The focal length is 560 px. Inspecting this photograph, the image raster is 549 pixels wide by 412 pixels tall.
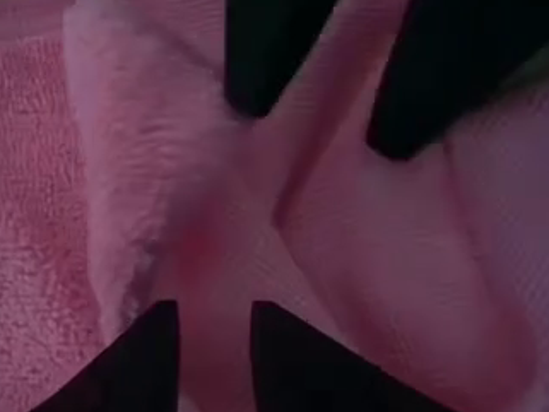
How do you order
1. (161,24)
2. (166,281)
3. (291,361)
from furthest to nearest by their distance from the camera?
(161,24)
(166,281)
(291,361)

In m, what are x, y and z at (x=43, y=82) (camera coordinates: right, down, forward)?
(-0.058, -0.031, 0.134)

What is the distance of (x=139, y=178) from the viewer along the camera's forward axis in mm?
121

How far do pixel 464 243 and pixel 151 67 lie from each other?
3.27 inches

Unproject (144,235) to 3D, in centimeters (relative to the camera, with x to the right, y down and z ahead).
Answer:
(-2.9, 0.6, 11.9)

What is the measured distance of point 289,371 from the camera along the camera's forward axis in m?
0.082

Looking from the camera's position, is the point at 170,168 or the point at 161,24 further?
the point at 161,24

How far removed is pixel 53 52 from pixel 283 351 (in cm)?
9.9

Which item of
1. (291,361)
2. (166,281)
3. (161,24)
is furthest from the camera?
(161,24)

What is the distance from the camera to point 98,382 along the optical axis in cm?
6.6

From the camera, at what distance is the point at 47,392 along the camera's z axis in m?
0.121

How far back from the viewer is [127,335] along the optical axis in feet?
0.272

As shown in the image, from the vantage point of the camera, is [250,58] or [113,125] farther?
[113,125]

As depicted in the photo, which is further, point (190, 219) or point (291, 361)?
point (190, 219)

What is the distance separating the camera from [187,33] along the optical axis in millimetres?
145

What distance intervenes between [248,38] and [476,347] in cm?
8.3

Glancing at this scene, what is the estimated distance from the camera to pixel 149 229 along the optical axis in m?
0.119

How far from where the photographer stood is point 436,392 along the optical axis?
0.126 m

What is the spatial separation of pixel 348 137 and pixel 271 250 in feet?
0.108

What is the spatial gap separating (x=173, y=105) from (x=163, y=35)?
23 millimetres

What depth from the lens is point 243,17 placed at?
9.5cm

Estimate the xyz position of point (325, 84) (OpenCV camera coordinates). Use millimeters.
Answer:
(11, -28, 136)
